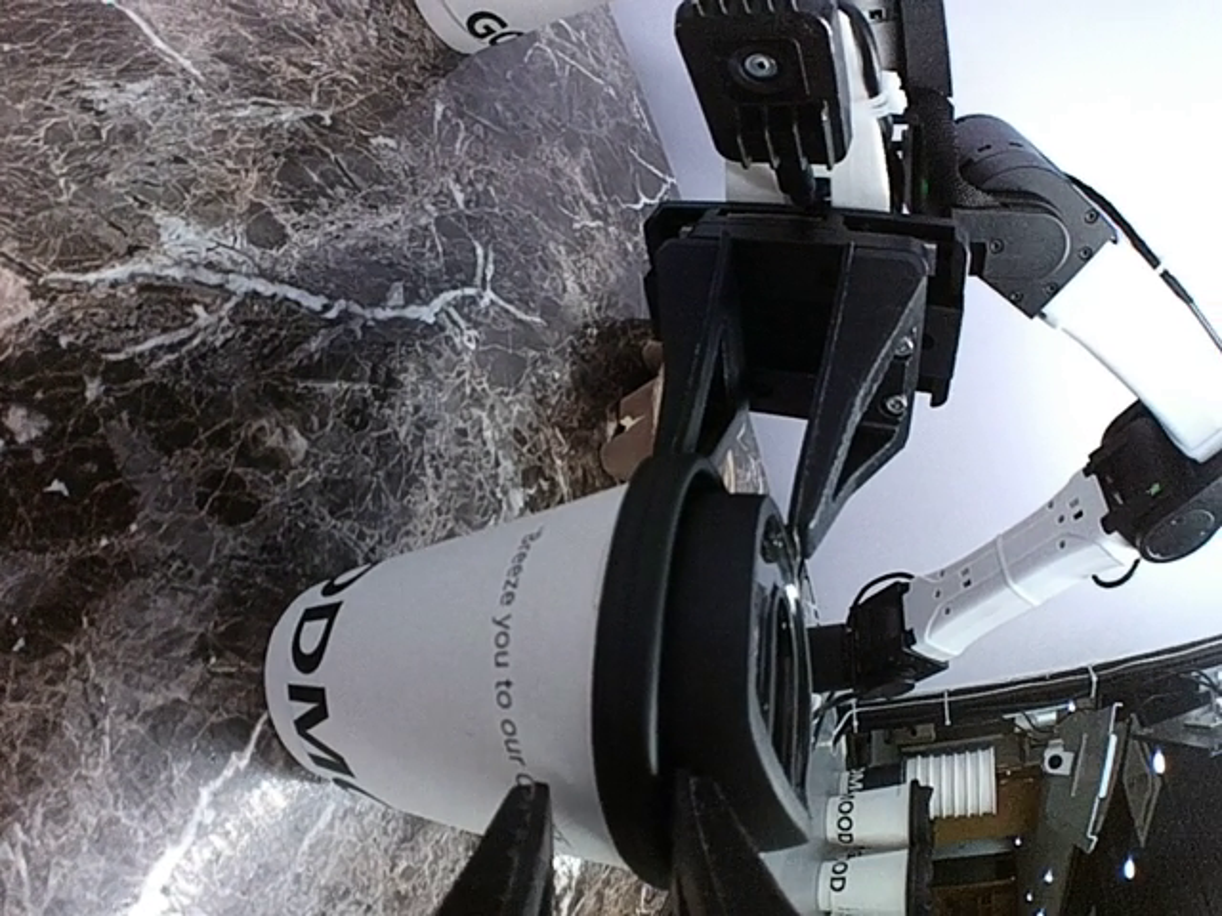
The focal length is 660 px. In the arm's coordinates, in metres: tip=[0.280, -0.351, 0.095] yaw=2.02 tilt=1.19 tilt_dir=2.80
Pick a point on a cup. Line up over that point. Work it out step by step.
Cup: pixel (468, 27)
Going straight down, the gripper lands at: (591, 805)
Gap right in the picture ≈ 0.045 m, after correcting for the viewing angle (in raw pixels, the point is left of the landing spot)
Gap up in the picture ≈ 0.298 m
Picture right, in the arm's axes = (cos(yaw), sin(yaw)) = (cos(2.02), sin(2.02)) = (-0.434, 0.901)
Picture up, in the arm's axes = (-sin(yaw), cos(yaw)) = (-0.901, -0.434)
Move = gap right · picture right + gap up · picture up = 0.045 · (-0.434, 0.901) + 0.298 · (-0.901, -0.434) = (-0.288, -0.089) m
Goal = tip + move = (0.280, -0.351) + (-0.288, -0.089) = (-0.008, -0.440) m
Length of the move = √((-0.288)² + (-0.089)²) = 0.301 m
Lined up before moving (within 0.02 m)? 0.301 ≥ 0.02, so no
